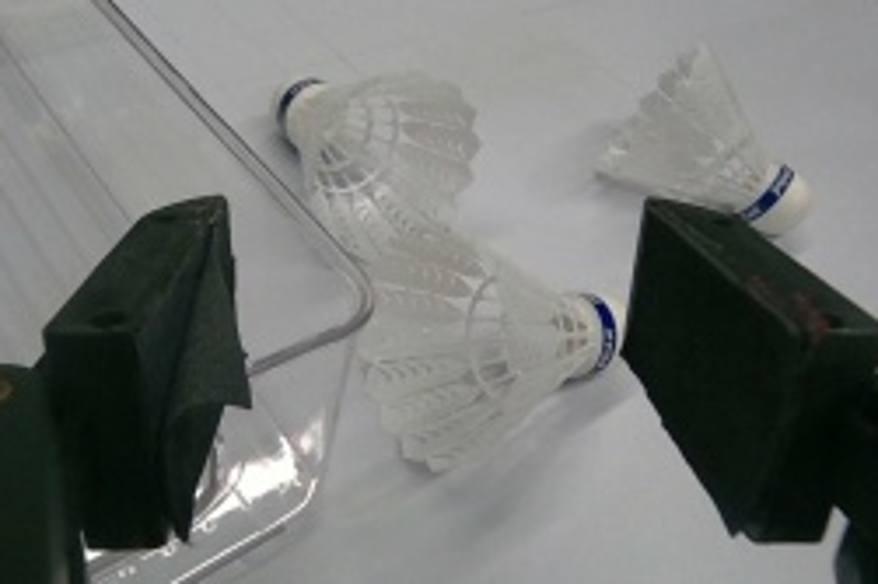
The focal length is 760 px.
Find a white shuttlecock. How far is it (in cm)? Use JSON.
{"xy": [687, 155], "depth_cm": 28.3}
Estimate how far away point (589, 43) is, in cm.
39.3
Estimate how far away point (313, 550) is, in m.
0.185
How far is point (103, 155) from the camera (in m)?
0.266
